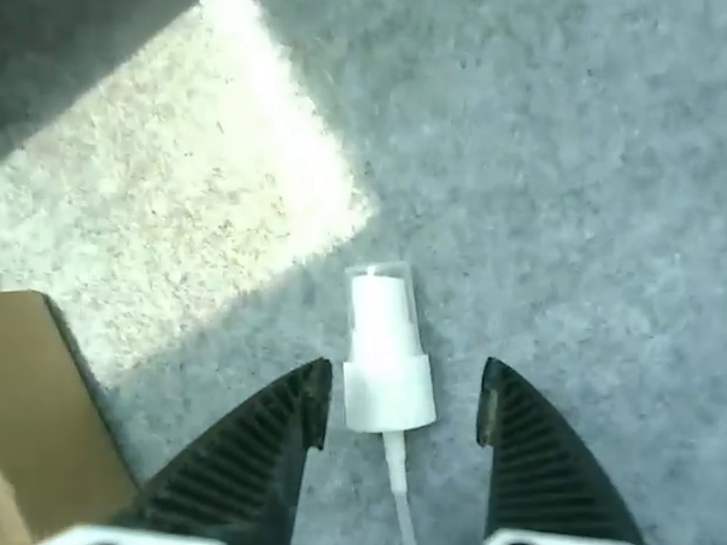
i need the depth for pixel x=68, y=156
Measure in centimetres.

approximately 16.6 centimetres

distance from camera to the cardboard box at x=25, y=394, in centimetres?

approximately 14.3 centimetres

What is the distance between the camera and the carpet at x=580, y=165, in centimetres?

approximately 13.7 centimetres

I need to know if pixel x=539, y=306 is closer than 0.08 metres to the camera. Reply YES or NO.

NO

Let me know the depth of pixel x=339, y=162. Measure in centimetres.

approximately 14.9 centimetres

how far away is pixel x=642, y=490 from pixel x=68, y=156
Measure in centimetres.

approximately 18.5 centimetres

